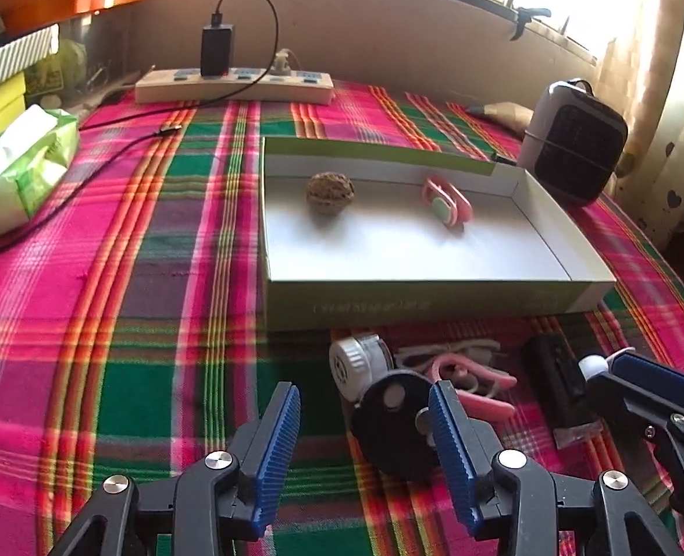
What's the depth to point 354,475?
13.1 cm
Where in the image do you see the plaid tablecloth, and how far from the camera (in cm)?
131,369, 14.4 cm
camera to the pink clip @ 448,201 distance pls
26.0 cm
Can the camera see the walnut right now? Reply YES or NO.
YES
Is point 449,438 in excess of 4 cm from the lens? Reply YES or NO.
YES
